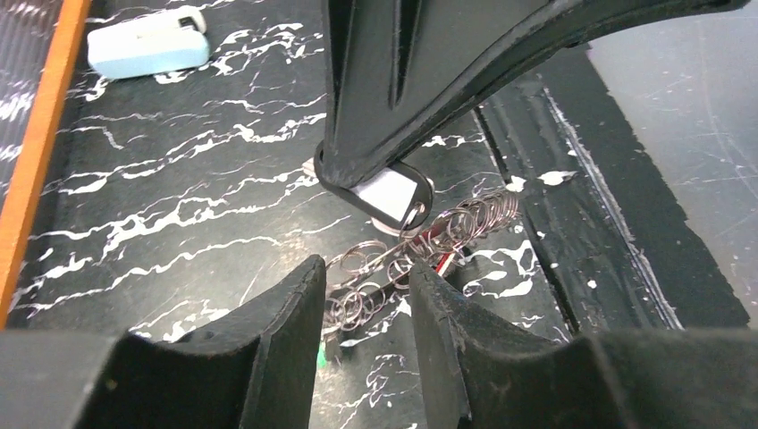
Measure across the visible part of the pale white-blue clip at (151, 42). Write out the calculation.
True size ≈ 10.4 cm
Edges: (87, 53), (203, 34)
Size in the image = sqrt((203 - 87)^2 + (53 - 34)^2) = 118 px
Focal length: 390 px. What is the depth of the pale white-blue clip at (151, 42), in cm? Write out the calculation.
Depth = focal length * true size / size in the image = 390 * 10.4 / 118 = 34.4 cm
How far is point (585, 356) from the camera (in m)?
0.03
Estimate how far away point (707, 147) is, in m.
0.33
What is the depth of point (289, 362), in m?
0.09
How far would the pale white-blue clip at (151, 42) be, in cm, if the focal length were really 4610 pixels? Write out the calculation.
Depth = focal length * true size / size in the image = 4610 * 10.4 / 118 = 406.3 cm
